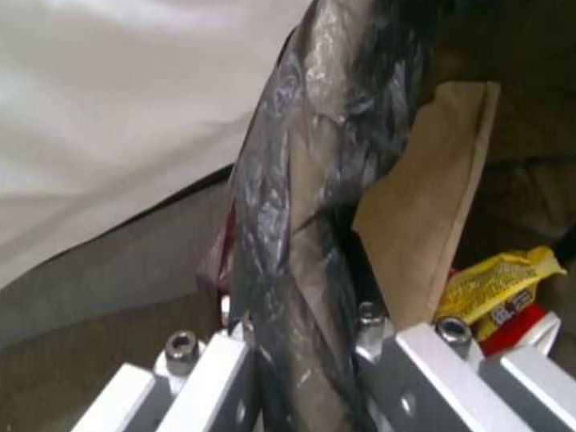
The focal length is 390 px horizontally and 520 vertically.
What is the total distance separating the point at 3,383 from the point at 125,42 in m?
0.415

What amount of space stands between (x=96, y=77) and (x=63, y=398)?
35.6 cm

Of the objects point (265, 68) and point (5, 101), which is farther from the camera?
point (265, 68)

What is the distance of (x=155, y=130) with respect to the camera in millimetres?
272

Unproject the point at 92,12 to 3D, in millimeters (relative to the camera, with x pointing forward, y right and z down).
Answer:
(215, -114, -89)

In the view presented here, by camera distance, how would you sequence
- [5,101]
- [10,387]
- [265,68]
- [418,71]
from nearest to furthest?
[418,71], [5,101], [265,68], [10,387]

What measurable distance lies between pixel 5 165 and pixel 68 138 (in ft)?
0.136

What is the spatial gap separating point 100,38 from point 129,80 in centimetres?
2.6

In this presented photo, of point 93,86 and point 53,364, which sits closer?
point 93,86

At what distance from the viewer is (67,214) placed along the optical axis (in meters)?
0.283

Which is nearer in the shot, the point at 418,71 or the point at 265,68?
the point at 418,71

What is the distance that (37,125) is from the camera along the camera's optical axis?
0.232 m

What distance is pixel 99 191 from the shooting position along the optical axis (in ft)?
0.925

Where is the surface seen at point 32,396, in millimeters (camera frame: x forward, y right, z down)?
(452, -316, 168)

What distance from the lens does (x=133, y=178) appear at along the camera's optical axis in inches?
11.34

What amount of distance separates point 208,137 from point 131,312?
29.2 cm

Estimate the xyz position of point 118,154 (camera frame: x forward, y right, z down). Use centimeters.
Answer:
(26.9, -12.2, -3.3)

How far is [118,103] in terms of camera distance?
24.9cm

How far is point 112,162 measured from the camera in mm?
271

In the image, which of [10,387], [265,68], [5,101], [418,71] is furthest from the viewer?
[10,387]

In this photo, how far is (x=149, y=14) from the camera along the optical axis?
9.05 inches

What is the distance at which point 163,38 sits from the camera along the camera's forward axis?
240mm

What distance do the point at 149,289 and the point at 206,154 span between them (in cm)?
24.3
